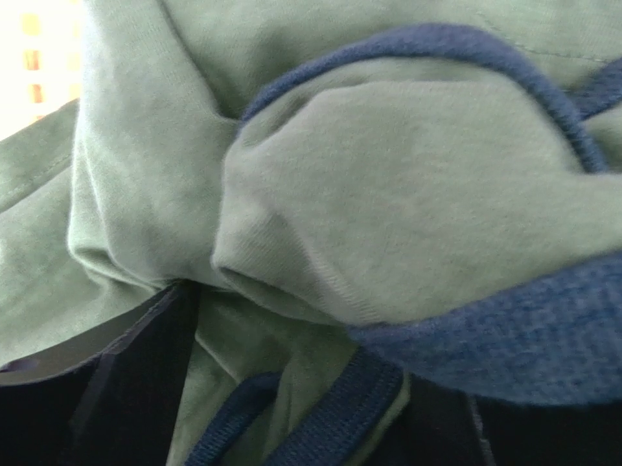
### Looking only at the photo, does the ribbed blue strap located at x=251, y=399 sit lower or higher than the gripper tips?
lower

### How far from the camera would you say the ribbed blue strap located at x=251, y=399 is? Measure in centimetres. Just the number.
12.0

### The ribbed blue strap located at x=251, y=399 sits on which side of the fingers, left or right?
left

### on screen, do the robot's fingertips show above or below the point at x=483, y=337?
above

